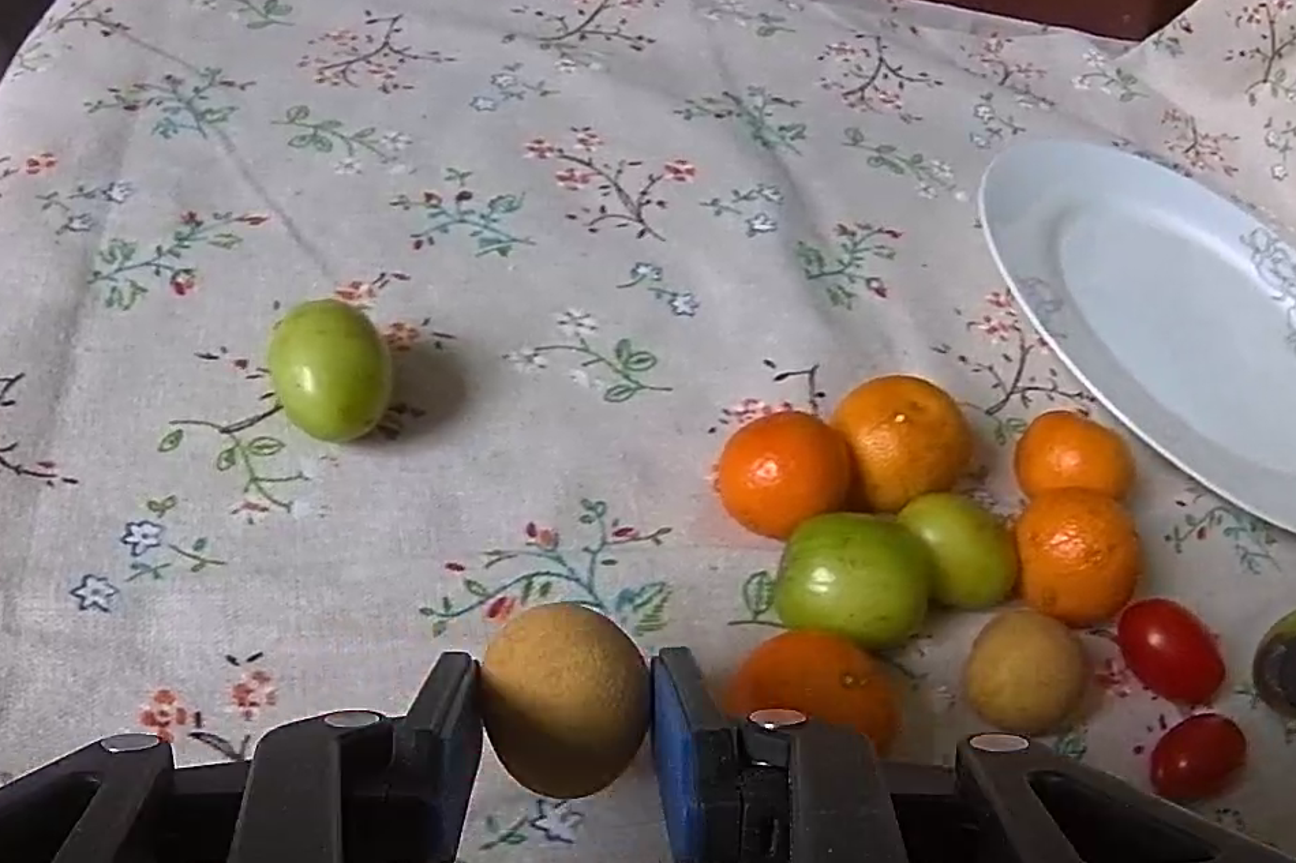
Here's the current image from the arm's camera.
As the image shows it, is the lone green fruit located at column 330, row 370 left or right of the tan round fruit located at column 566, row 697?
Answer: left
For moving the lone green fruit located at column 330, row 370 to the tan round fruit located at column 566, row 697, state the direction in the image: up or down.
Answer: down
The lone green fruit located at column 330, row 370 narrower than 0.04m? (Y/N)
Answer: Y.
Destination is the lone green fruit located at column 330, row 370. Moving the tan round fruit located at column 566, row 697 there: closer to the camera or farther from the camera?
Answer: farther
